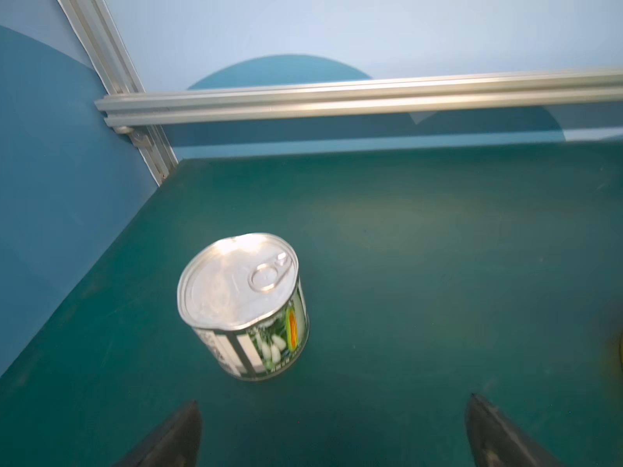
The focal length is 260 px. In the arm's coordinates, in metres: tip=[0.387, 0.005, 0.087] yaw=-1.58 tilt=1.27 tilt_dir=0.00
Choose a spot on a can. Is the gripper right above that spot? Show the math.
Can: pixel (241, 302)
Spot straight below the gripper: (334, 461)
Gap right in the picture ~ -0.048 m
Gap up in the picture ~ 0.057 m
Picture right, in the arm's axes = (cos(yaw), sin(yaw)) = (cos(-1.58), sin(-1.58)) = (-0.009, -1.000)
Picture up, in the arm's axes = (-sin(yaw), cos(yaw)) = (1.000, -0.009)
Move = gap right * picture right + gap up * picture up = -0.048 * (-0.009, -1.000) + 0.057 * (1.000, -0.009) = (0.057, 0.047) m
Goal = tip + move = (0.387, 0.005) + (0.057, 0.047) = (0.444, 0.052) m
Distance to move = sqrt(0.057**2 + 0.047**2) = 0.074 m
Lined up (within 0.02 m)? 0.074 >= 0.02, so no
